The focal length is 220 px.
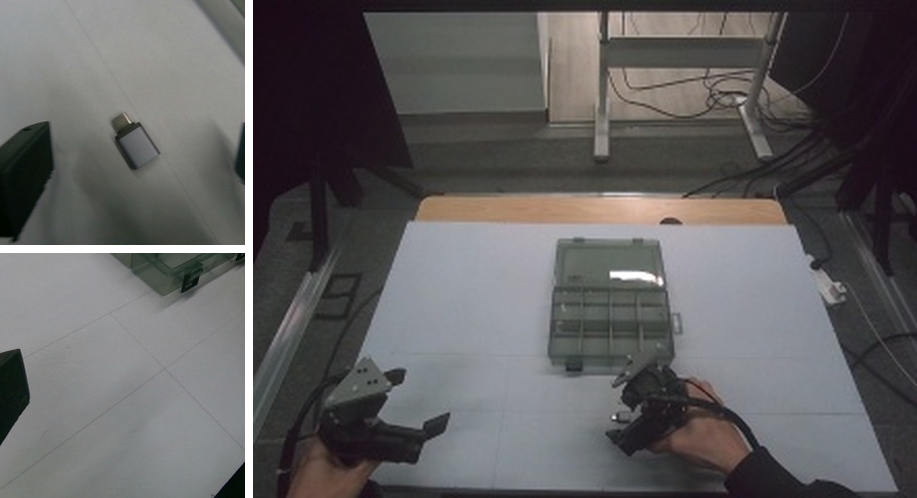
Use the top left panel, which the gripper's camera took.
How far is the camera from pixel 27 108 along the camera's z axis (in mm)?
118

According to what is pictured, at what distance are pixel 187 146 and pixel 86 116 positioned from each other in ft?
0.174

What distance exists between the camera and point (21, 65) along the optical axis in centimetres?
12.2

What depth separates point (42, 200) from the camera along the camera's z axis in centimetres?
11.1

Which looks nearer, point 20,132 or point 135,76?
point 20,132

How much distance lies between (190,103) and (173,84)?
0.53 inches

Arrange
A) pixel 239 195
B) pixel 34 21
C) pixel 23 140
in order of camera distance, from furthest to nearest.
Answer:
pixel 34 21, pixel 239 195, pixel 23 140

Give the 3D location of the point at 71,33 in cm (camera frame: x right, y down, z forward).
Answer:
(-2.9, -5.0, 12.3)

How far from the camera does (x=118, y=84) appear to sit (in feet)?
0.383

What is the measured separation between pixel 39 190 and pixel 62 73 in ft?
0.215

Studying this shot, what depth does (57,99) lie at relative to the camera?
0.387ft

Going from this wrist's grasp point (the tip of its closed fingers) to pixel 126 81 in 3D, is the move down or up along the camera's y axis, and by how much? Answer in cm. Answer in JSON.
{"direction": "up", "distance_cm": 2.8}

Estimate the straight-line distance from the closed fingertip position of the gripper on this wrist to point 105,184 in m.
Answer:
0.030

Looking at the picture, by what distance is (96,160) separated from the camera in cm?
11.2

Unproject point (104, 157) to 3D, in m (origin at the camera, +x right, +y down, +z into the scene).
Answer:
(-0.009, 0.018, 0.112)

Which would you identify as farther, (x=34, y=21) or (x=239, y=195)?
(x=34, y=21)

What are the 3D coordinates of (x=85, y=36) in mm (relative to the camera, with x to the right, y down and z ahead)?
(-21, -48, 122)

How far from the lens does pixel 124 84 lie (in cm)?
11.7

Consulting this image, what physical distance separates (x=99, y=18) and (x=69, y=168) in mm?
83

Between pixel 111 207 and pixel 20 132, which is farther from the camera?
pixel 111 207

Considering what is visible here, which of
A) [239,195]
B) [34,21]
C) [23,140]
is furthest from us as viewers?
[34,21]

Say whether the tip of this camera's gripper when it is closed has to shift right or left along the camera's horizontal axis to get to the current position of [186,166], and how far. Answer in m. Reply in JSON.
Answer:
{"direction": "right", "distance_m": 0.022}

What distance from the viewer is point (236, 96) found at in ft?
0.365

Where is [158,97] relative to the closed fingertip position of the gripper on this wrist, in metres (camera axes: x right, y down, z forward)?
(0.009, -0.019, 0.002)

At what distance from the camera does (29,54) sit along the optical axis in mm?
123

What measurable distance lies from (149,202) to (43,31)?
109 millimetres
